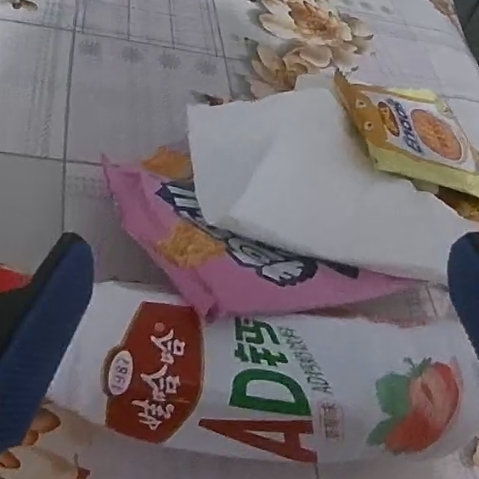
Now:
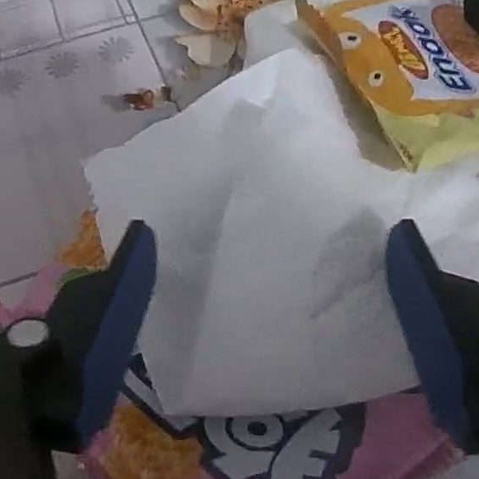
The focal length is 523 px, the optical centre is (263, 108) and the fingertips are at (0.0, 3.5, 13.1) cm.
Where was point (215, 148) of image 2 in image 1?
[268, 121]
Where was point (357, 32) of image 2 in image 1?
[365, 101]
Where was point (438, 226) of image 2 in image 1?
[380, 198]
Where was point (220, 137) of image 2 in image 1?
[272, 117]
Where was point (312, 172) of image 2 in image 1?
[322, 150]
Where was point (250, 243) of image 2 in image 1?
[282, 164]
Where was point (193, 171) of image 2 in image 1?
[253, 127]
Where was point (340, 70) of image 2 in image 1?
[349, 114]
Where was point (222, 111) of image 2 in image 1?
[276, 106]
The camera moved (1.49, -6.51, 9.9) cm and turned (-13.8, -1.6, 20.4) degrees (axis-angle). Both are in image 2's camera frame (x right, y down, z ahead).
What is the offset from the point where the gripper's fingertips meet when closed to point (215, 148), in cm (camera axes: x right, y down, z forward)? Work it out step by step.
Same point in image 1: (268, 121)
Lens distortion: small
Without the rotation = (268, 121) rotated by (13.8, 1.6, -20.4) degrees = (264, -9)
Disparity in y = -9 - 148 = -157 px
Pixels from centre = -9 - 108 = -117 px
Depth = (focal length * move down - pixels from centre * move ahead) / disparity = (523 * (-6.51) - (-117) * 9.9) / (-157) = (-3404.73 - (-1158.3)) / (-157) = -2246.43 / (-157) = 14.3 cm
Right of the camera = (x - centre x) * depth / focal length = (215 - 263) * 14.3 / 523 = -1.3 cm
Down from the camera = (y - centre y) * depth / focal length = (148 - 108) * 14.3 / 523 = 1.1 cm
Offset = (right, down, depth) - fingertips = (-1.3, 1.1, 14.3) - (0.0, 3.5, 13.1) = (-1.3, -2.4, 1.2) cm
Between the fingers? no
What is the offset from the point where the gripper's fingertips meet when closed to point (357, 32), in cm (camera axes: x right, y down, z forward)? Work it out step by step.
Same point in image 1: (365, 101)
Lens distortion: small
Without the rotation = (365, 101) rotated by (13.8, 1.6, -20.4) degrees = (352, -66)
Disparity in y = -66 - 32 = -98 px
Pixels from centre = -66 - 108 = -174 px
Depth = (focal length * move down - pixels from centre * move ahead) / disparity = (523 * (-6.51) - (-174) * 9.9) / (-98) = (-3404.73 - (-1722.6)) / (-98) = -1682.13 / (-98) = 17.2 cm
Right of the camera = (x - centre x) * depth / focal length = (357 - 263) * 17.2 / 523 = 3.1 cm
Down from the camera = (y - centre y) * depth / focal length = (32 - 108) * 17.2 / 523 = -2.5 cm
Offset = (right, down, depth) - fingertips = (3.1, -2.5, 17.2) - (0.0, 3.5, 13.1) = (3.1, -6.0, 4.1) cm
Between the fingers? no
